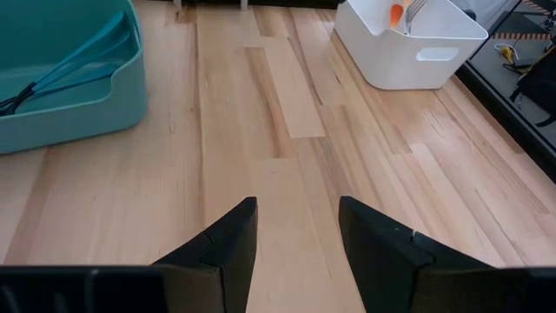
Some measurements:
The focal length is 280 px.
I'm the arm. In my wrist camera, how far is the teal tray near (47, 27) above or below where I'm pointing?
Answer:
8.1 centimeters up
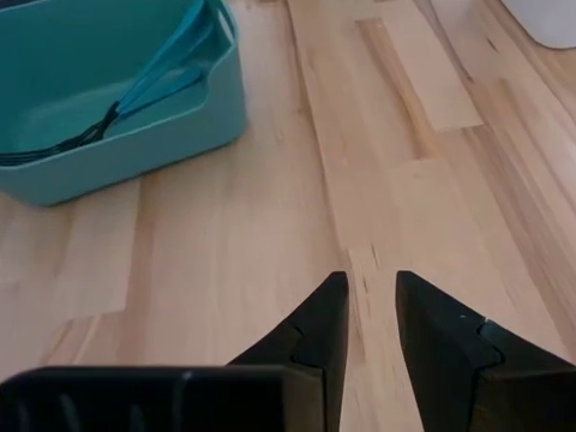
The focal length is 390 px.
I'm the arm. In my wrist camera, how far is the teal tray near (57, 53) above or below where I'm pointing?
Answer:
7.2 centimeters up
